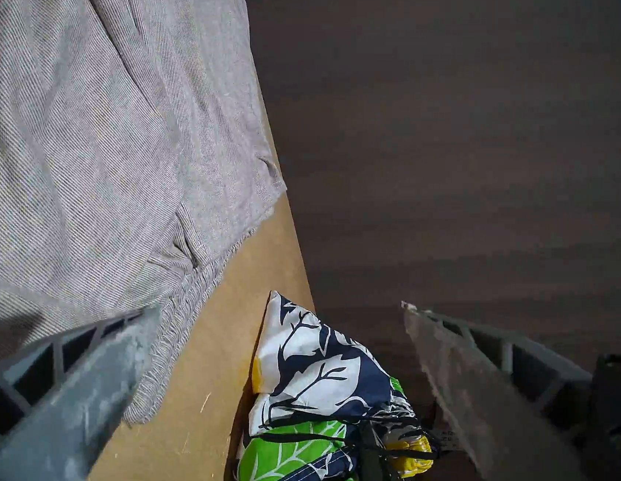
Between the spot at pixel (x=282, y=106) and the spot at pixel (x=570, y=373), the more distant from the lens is the spot at pixel (x=282, y=106).
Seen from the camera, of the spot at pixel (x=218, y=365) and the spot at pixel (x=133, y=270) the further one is the spot at pixel (x=218, y=365).
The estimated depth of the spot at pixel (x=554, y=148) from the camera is 893 millimetres.
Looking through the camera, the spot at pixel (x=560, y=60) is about 785 millimetres away.
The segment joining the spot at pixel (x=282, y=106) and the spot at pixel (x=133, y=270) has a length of 842 millimetres.
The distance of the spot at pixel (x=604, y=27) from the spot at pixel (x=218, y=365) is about 1097 millimetres.
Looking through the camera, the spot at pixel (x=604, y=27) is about 722 millimetres away.
